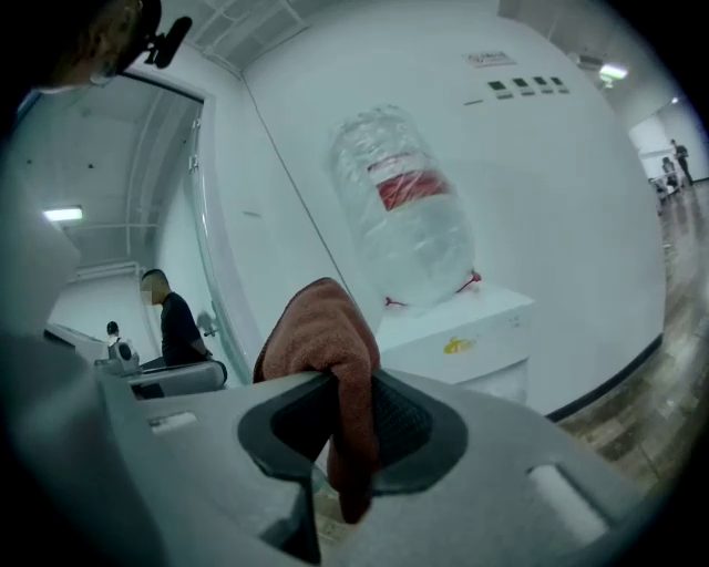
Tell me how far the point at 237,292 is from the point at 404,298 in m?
0.53

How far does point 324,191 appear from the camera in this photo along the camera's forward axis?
1.836ft

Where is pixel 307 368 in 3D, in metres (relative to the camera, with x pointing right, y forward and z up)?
(-0.029, 0.093, -0.051)

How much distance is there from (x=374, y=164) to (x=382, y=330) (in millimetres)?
320

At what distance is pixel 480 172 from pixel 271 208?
0.79 m

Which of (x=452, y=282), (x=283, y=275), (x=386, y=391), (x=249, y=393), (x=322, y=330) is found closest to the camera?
(x=249, y=393)

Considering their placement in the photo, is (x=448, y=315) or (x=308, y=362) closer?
(x=308, y=362)

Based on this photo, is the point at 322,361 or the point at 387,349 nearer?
the point at 322,361

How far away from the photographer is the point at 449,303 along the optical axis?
287mm

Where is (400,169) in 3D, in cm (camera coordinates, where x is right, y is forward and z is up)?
(7.7, 24.9, 19.9)

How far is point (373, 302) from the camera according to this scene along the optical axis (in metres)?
0.57

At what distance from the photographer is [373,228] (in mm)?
292

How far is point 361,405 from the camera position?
8.7 cm

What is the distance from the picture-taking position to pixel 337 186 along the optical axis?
0.34 meters

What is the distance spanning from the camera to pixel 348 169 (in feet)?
0.95

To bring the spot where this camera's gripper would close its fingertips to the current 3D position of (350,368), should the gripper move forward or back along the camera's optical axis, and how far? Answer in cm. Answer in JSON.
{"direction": "back", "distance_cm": 2.0}

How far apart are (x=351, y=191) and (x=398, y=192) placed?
97mm

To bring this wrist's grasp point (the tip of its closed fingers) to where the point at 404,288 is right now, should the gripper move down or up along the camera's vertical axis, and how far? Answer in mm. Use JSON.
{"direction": "up", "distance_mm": 47}

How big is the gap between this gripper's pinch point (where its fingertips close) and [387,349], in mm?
173

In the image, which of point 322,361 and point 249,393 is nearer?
point 249,393

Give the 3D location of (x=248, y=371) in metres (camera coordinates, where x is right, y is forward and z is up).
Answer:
(-0.348, 0.454, -0.282)

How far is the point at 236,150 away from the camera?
0.60 m

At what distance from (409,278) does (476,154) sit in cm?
48.2

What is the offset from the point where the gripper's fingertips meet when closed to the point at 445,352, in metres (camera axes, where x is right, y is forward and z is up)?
(0.145, 0.121, -0.051)

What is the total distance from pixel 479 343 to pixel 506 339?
1.86 inches

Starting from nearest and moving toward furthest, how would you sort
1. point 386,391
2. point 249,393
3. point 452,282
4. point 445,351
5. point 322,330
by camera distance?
point 249,393 → point 386,391 → point 322,330 → point 445,351 → point 452,282

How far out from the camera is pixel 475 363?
0.21 metres
